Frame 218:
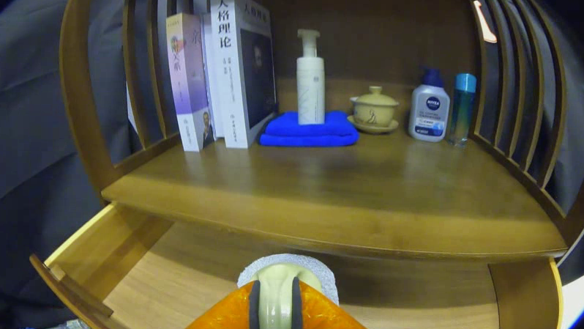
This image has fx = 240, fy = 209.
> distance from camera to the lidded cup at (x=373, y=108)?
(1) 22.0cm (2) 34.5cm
2
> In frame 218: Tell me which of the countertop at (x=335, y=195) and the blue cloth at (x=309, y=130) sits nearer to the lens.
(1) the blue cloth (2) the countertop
2
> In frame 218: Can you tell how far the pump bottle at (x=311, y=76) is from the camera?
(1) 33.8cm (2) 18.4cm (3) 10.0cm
1
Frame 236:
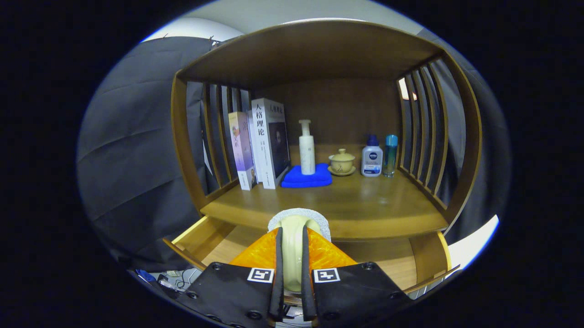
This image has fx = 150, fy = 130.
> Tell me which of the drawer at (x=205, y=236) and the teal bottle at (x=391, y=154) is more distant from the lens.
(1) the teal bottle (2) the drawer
1
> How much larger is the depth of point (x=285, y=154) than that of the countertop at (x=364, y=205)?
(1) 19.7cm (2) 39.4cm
1
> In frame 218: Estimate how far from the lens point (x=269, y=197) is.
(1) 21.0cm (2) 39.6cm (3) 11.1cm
1
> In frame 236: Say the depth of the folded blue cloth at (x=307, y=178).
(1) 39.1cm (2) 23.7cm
1
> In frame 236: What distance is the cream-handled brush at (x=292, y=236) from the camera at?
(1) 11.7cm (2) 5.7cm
1
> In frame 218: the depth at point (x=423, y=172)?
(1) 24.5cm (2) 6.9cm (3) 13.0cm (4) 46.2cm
1
